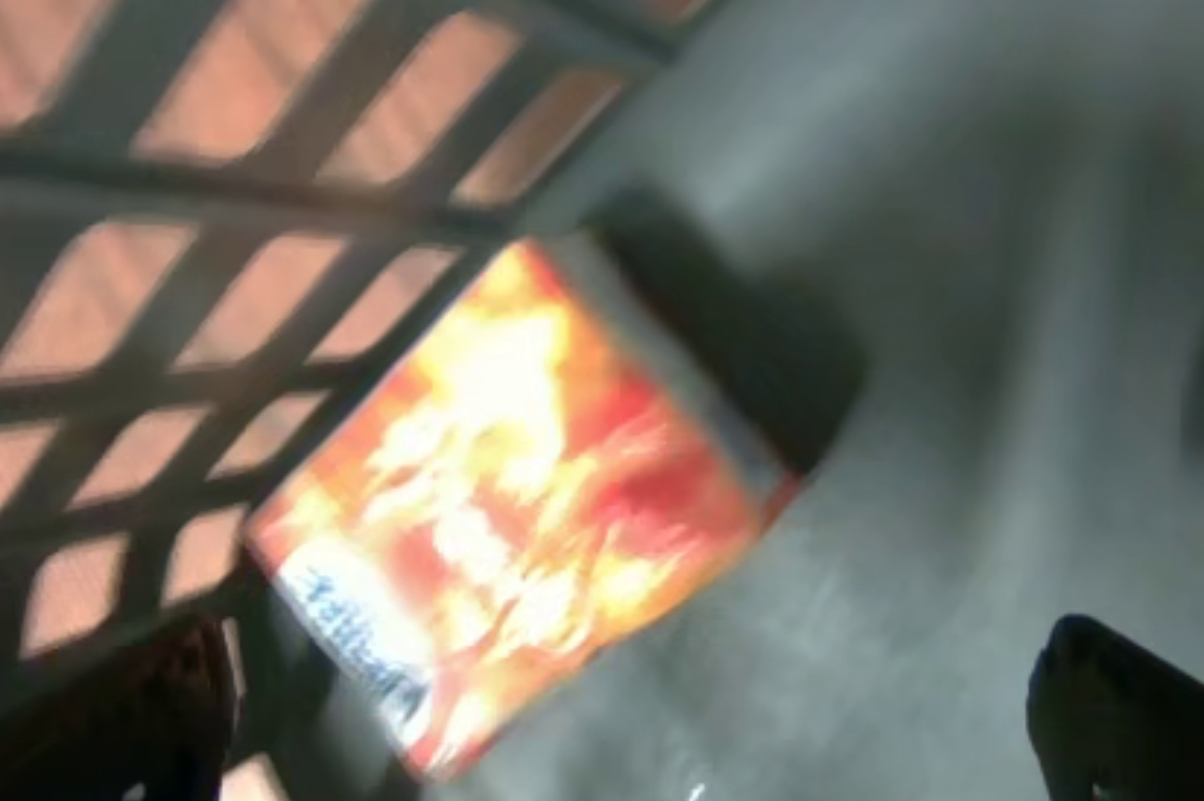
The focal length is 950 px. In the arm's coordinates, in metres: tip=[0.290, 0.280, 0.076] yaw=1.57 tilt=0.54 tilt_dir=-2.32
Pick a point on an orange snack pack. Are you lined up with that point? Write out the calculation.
Orange snack pack: pixel (545, 480)
Going straight down, the gripper lands at: (717, 569)
Error right in the picture ≈ -0.024 m
Error up in the picture ≈ 0.010 m
Picture right, in the arm's axes = (cos(yaw), sin(yaw)) = (cos(1.57), sin(1.57)) = (0.001, 1.000)
Picture up, in the arm's axes = (-sin(yaw), cos(yaw)) = (-1.000, 0.001)
Move = error right × picture right + error up × picture up = -0.024 × (0.001, 1.000) + 0.010 × (-1.000, 0.001) = (-0.010, -0.024) m
Goal = tip + move = (0.290, 0.280) + (-0.010, -0.024) = (0.280, 0.256) m
Distance to move = √((-0.010)² + (-0.024)²) = 0.026 m
Lined up (within 0.02 m)? 0.026 ≥ 0.02, so no
